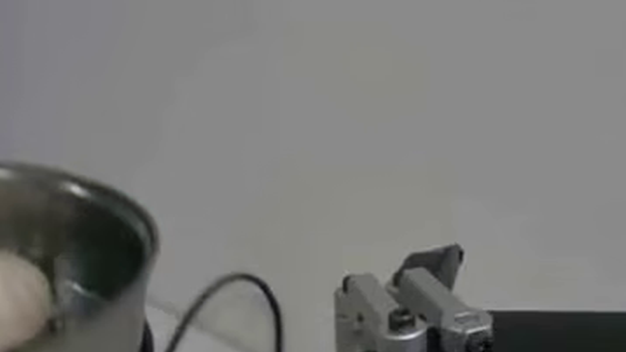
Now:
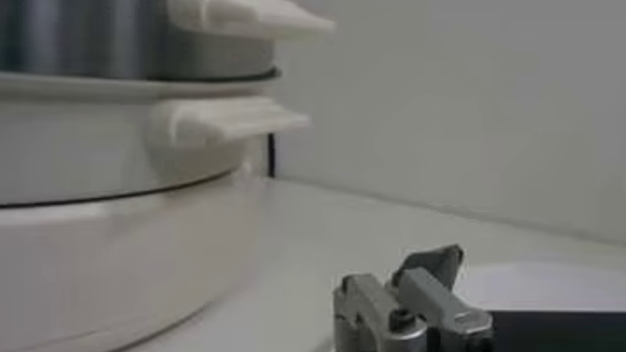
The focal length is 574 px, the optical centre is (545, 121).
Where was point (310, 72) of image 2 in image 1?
[317, 261]
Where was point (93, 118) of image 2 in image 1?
out of view
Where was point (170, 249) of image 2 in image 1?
out of view
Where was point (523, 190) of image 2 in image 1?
out of view
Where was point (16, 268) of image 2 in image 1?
out of view
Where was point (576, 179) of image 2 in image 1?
out of view
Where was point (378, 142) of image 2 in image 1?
out of view
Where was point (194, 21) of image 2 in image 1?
out of view
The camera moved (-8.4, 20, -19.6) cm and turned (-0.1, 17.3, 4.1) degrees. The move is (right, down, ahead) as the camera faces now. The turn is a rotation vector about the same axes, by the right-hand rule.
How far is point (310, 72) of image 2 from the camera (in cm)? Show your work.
Match in image 1: (317, 261)
Lens distortion: small
With the camera's turn undone = (317, 261) rotated by (0.1, -17.3, -4.1) degrees = (95, 313)
Shift in y = 313 − 72 = 241 px
Pixels from centre = 313 − 121 = 192 px
Depth = (focal length × move down − pixels from centre × move ahead) ÷ shift = (574 × 20 − 192 × (-19.6)) ÷ 241 = (11480 − (-3763.2)) ÷ 241 = 15243.2 ÷ 241 = 63.2 cm
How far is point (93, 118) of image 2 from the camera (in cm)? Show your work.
Match in image 1: out of view, so can't triangulate
Depth ≈ 26.4 cm
